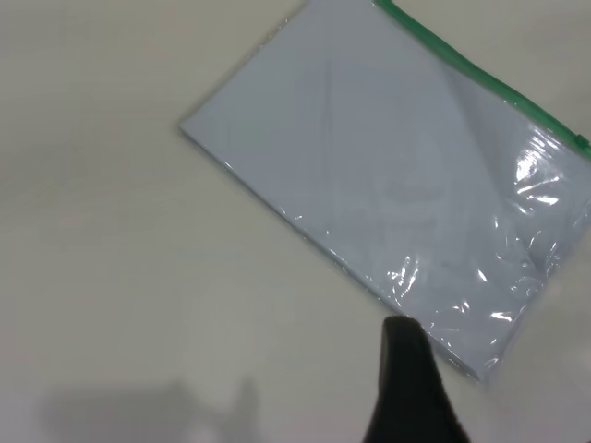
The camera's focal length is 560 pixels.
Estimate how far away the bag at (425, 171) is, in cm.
46.7
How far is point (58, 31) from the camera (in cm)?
45.1
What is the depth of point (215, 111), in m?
0.463
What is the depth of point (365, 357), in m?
0.432
